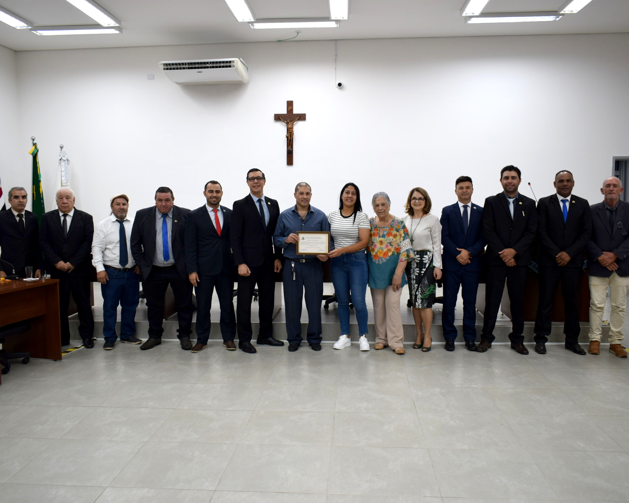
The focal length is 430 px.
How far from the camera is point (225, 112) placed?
268 inches

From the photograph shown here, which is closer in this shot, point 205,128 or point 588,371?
point 588,371

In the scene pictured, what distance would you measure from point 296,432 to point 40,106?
23.7ft

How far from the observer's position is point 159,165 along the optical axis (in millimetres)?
6941

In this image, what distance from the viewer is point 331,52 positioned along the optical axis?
260 inches

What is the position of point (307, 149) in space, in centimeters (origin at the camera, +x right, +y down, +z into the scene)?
(-12, -162, 677)

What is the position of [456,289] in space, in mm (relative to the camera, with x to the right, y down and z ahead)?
(1316, 356, 3961)

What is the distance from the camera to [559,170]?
652 cm

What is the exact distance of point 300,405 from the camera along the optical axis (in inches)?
113

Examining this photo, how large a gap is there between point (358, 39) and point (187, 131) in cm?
305

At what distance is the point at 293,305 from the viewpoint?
4.04m

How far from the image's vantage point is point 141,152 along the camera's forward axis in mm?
6957

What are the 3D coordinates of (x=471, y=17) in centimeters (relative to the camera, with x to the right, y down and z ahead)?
(212, -316, 575)

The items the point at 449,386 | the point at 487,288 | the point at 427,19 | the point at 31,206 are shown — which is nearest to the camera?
the point at 449,386

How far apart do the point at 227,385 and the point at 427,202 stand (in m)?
2.33

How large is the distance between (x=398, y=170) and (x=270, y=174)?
2.02 m

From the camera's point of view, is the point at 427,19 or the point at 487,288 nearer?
the point at 487,288

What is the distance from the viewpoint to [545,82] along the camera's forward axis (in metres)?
6.44

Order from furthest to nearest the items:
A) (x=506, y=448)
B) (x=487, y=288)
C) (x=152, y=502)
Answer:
(x=487, y=288)
(x=506, y=448)
(x=152, y=502)

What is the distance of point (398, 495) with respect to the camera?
1.96 meters

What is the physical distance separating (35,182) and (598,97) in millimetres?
8898

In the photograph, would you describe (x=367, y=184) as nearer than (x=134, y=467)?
No

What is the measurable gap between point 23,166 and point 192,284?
199 inches
